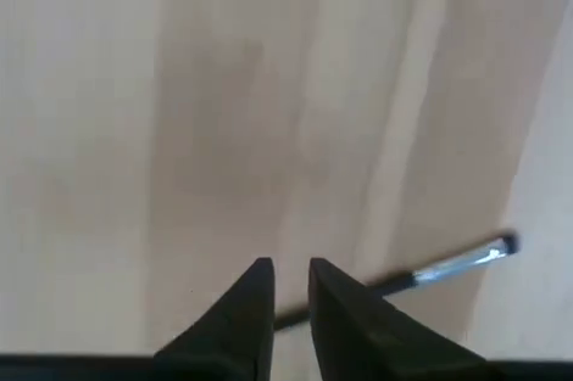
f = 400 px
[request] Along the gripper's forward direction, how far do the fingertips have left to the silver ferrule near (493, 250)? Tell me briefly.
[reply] The silver ferrule near (493, 250): 46 millimeters.
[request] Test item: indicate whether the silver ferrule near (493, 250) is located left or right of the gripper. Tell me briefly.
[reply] The answer is right.
